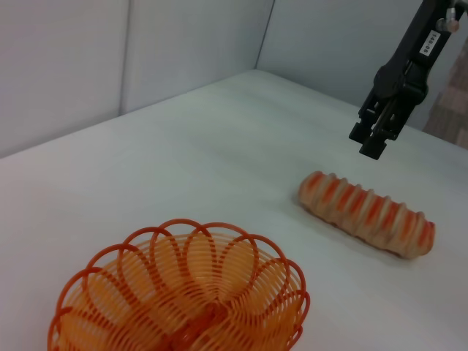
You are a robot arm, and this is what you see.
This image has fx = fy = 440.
(1) Does the bread stretch wider than 8 cm? Reply YES or NO.
Solution: NO
(2) From the camera's point of view, is the bread or the basket farther away?
Solution: bread
(3) Estimate the distance that separates the bread located at <379, 221> and the basket located at <203, 289>. (in centimeters) Number only.
Solution: 19.2
